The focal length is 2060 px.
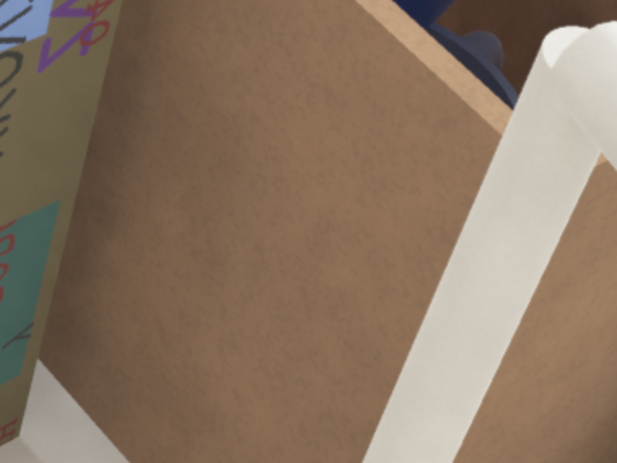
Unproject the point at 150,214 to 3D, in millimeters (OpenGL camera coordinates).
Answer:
(-37, 4, -478)

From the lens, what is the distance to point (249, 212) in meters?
0.449

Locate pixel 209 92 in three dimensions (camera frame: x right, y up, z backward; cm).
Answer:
(-2.1, 3.0, -44.5)

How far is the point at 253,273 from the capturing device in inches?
17.94

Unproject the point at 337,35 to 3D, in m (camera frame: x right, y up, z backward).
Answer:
(0.006, 0.039, -0.407)

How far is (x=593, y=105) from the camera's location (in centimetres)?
30.2

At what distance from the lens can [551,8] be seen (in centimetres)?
63.0

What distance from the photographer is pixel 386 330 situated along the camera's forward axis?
0.427 metres

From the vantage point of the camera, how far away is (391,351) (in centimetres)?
42.9

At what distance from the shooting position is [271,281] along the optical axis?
1.482 feet

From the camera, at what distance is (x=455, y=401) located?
0.357m

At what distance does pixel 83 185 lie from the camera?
0.495 m
